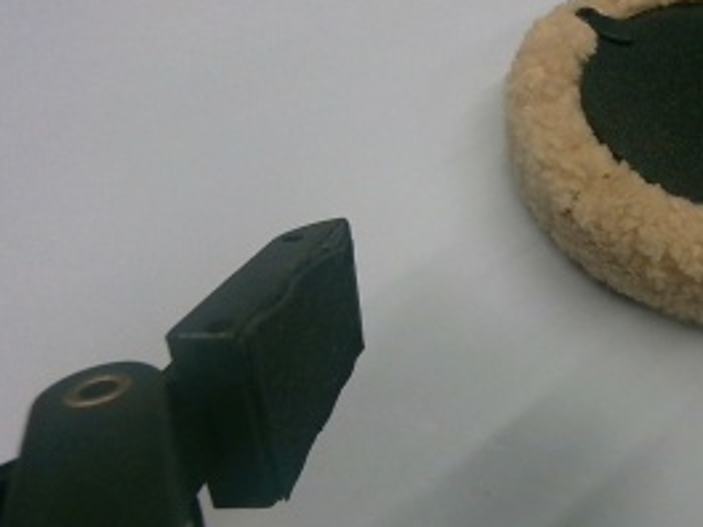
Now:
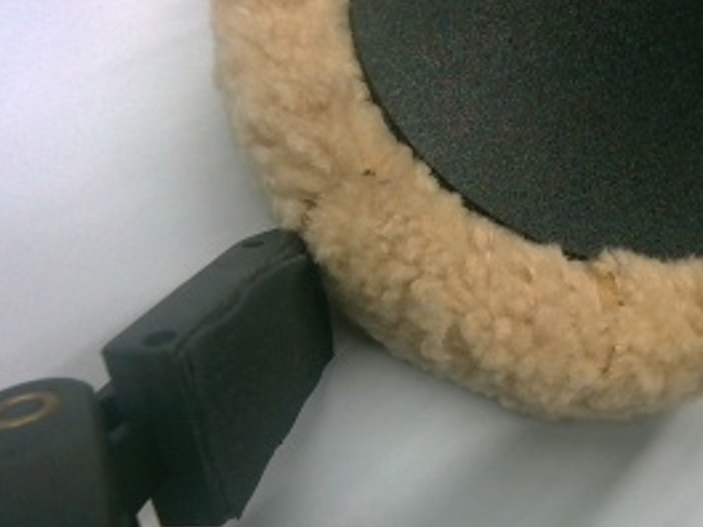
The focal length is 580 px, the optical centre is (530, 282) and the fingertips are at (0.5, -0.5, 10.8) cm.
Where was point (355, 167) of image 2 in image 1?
[598, 174]
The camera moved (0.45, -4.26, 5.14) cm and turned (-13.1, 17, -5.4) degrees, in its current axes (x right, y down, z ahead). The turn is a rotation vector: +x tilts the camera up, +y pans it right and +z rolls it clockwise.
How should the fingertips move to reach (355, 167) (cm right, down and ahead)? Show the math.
Same point in image 1: (598, 174)
Lens distortion: small
Corrected for the turn = (598, 174) rotated by (13.1, -17, 5.4) degrees = (440, 25)
Shift in y = 25 − 167 = -142 px
Pixels from centre = 25 − 282 = -257 px
Depth = (focal length × move down − pixels from centre × move ahead) / shift = (580 × (-4.26) − (-257) × 5.14) / (-142) = (-2470.8 − (-1320.98)) / (-142) = -1149.82 / (-142) = 8.1 cm
Right of the camera = (x − centre x) × depth / focal length = (355 − 530) × 8.1 / 580 = -2.4 cm
Down from the camera = (y − centre y) × depth / focal length = (167 − 282) × 8.1 / 580 = -1.6 cm
From the fingertips = (right, down, depth) − fingertips = (-2.4, -1.6, 8.1) − (0.5, -0.5, 10.8) = (-2.9, -1.1, -2.7) cm
Between the fingers? no
